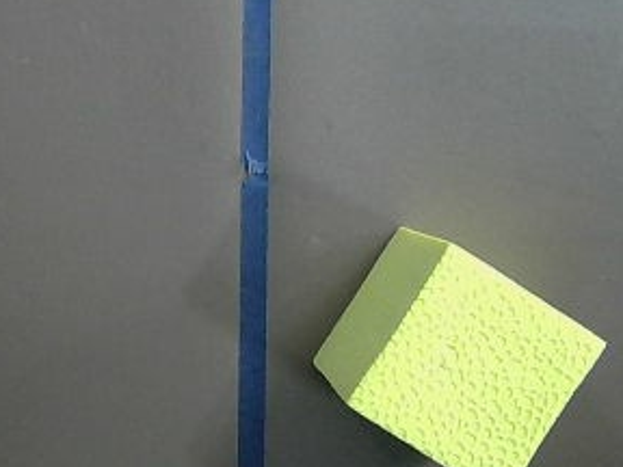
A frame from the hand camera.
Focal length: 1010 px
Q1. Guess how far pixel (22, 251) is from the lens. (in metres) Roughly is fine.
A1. approx. 0.35 m

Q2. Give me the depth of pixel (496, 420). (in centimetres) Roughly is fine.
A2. approx. 32 cm

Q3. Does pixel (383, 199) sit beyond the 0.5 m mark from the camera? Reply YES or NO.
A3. NO

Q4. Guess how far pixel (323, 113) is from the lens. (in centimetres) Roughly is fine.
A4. approx. 36 cm

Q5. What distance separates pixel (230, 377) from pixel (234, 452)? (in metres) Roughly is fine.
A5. approx. 0.03 m

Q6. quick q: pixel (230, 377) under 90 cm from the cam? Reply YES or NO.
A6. YES

